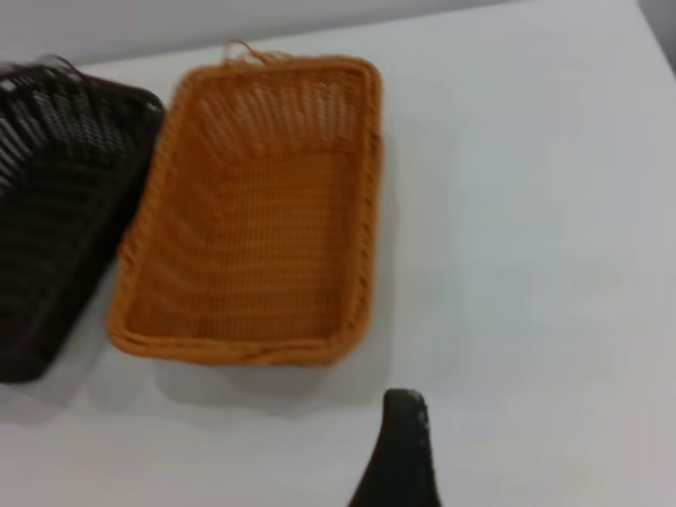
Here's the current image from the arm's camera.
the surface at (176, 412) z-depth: 50.6cm
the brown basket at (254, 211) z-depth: 61.8cm
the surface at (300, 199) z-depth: 61.8cm
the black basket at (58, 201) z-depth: 67.6cm
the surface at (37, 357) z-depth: 53.0cm
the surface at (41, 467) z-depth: 49.6cm
